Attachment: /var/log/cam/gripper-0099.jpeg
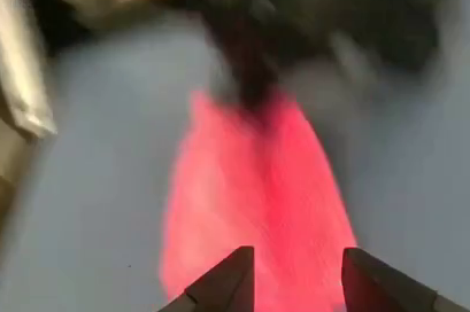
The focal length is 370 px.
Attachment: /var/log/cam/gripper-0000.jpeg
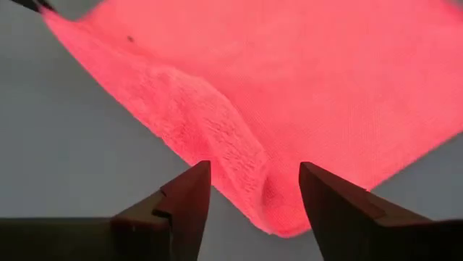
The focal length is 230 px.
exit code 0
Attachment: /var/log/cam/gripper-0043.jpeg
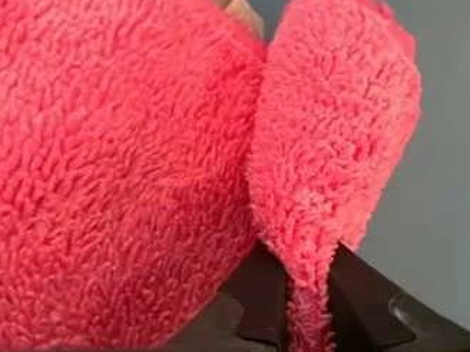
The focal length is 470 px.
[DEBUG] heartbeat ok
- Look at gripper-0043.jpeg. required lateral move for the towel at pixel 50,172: Left.
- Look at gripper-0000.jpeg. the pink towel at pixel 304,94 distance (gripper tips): 0.097 metres.
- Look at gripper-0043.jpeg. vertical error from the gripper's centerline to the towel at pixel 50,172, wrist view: Up 0.022 metres.
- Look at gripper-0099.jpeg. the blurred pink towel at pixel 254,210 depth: 0.202 metres.
